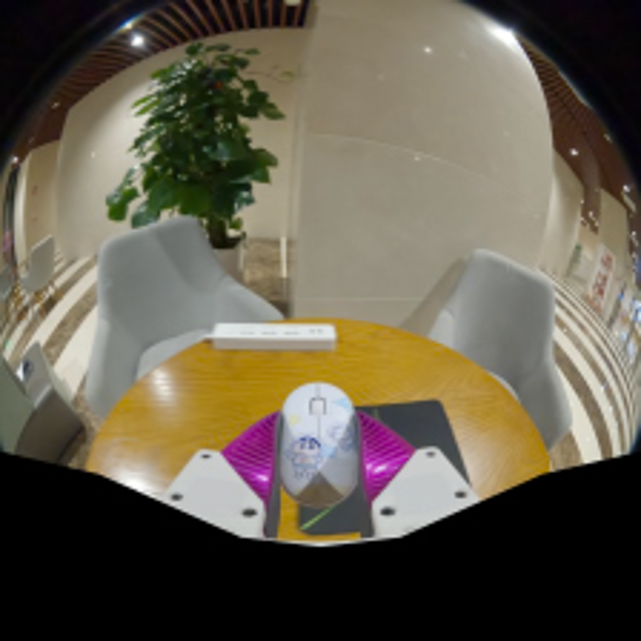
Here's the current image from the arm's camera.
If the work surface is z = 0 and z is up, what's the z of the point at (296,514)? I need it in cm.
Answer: 0.0cm
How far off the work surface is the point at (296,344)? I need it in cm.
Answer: 1.6cm
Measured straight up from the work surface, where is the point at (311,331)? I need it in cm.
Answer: 3.2cm
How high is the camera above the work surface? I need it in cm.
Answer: 33.0cm
